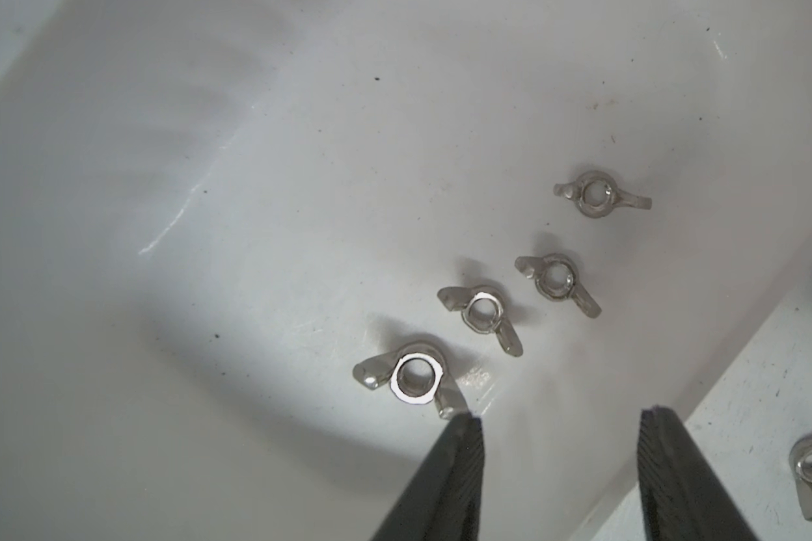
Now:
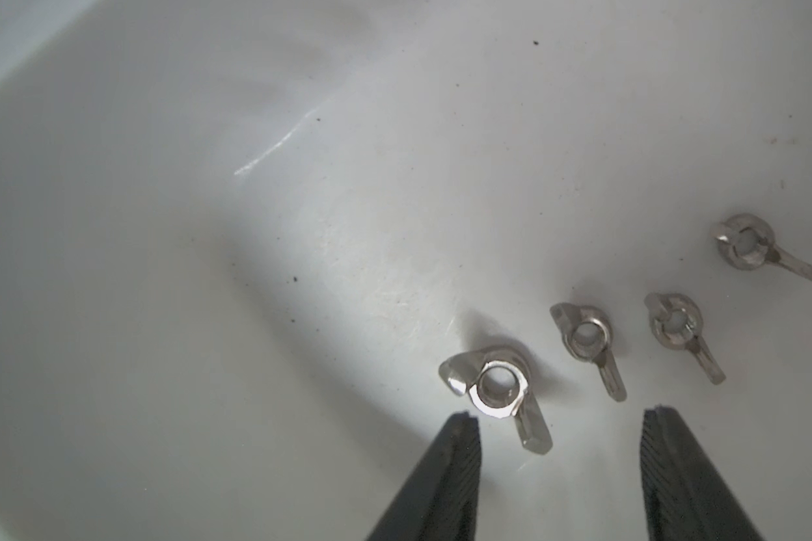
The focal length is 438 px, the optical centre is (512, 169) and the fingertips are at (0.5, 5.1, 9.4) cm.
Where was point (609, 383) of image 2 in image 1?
[505, 344]
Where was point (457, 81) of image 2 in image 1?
[317, 126]
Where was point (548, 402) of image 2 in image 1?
[463, 378]
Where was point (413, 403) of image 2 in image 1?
[349, 416]
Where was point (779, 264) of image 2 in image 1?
[622, 204]
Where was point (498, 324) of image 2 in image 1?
[407, 324]
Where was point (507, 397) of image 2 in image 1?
[426, 384]
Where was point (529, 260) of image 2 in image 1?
[419, 261]
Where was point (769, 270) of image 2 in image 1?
[618, 211]
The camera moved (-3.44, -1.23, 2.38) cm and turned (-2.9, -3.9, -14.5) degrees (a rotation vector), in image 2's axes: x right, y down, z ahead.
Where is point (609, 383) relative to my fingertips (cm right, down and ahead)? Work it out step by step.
Same point in image 1: (505, 344)
Lens distortion: small
With the camera's turn undone = (505, 344) rotated by (2.9, 3.9, 14.5) degrees = (494, 315)
Disparity in x = 494 - 609 = -115 px
Pixels from centre = 494 - 512 = -18 px
Depth = (focal length * move right - pixels from centre * move ahead) / disparity = (438 * (-3.44) - (-18) * 2.38) / (-115) = (-1506.72 - (-42.84)) / (-115) = -1463.88 / (-115) = 12.7 cm
Right of the camera: about 2.8 cm
Down from the camera: about 5.9 cm
Offset = (right, down, depth) - fingertips = (2.8, 5.9, 12.7) - (0.5, 5.1, 9.4) = (2.3, 0.8, 3.3) cm
Would the fingertips close on that exact spot? no
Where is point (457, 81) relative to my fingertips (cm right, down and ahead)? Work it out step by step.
Same point in image 1: (317, 126)
Lens distortion: small
With the camera's turn undone = (317, 126) rotated by (2.9, 3.9, 14.5) degrees = (369, 62)
Disparity in x = 369 - 457 = -88 px
Pixels from centre = 369 - 512 = -143 px
Depth = (focal length * move right - pixels from centre * move ahead) / disparity = (438 * (-3.44) - (-143) * 2.38) / (-88) = (-1506.72 - (-340.34)) / (-88) = -1166.38 / (-88) = 13.3 cm
Right of the camera: about -1.7 cm
Down from the camera: about -2.5 cm
Offset = (right, down, depth) - fingertips = (-1.7, -2.5, 13.3) - (0.5, 5.1, 9.4) = (-2.2, -7.6, 3.9) cm
Would the fingertips close on that exact spot? no
